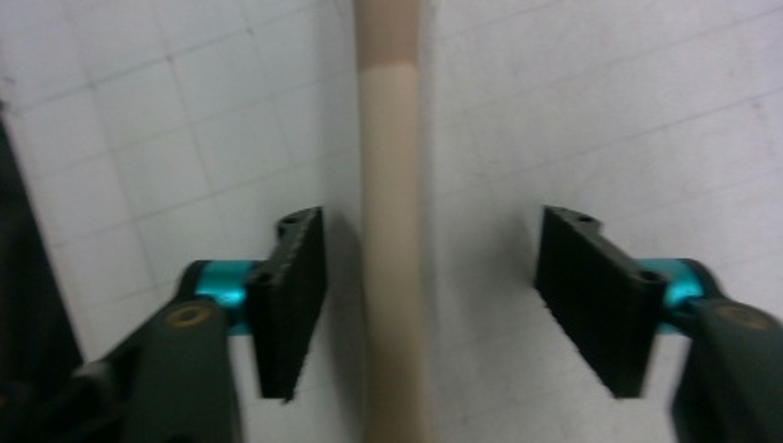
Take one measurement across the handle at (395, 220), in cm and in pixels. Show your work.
Real span ≈ 1.3 cm
Opposite edges: (363, 222), (420, 220)
Span in pixels = √((420 - 363)² + (222 - 220)²) = 57 px
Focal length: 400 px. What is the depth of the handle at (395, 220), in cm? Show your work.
Distance = focal length · real span / span in pixels = 400 · 1.3 / 57 = 9.1 cm
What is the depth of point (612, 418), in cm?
10.8
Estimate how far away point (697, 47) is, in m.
0.103
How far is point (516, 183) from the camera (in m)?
0.106
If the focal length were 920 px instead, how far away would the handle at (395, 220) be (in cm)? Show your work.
Distance = focal length · real span / span in pixels = 920 · 1.3 / 57 = 21.0 cm
